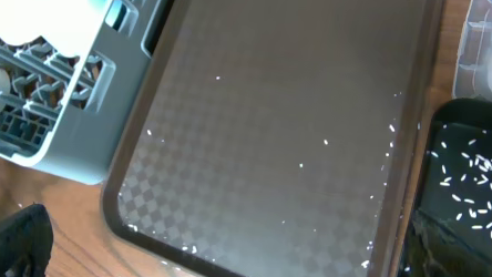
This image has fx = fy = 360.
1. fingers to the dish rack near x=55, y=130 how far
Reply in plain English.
The distance from the fingertips to the dish rack near x=55, y=130 is 12.0 inches.
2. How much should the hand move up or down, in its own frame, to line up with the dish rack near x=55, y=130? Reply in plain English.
In the gripper frame, the vertical correction needed to align with the dish rack near x=55, y=130 is 3.8 inches down.
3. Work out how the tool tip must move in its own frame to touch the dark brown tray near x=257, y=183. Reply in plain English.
Using the gripper's own axes, the move from the fingertips to the dark brown tray near x=257, y=183 is 1.3 inches right, 6.0 inches down and 9.0 inches forward.
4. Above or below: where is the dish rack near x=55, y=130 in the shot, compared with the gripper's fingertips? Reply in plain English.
The dish rack near x=55, y=130 appears above the gripper's fingertips in the shot.
